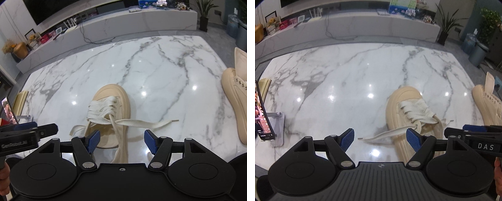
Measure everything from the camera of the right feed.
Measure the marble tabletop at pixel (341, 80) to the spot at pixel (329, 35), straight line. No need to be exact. 135 centimeters
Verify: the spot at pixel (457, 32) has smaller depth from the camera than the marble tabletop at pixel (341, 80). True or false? false
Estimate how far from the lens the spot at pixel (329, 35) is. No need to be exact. 126 centimeters
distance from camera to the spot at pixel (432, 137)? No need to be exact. 10 centimeters
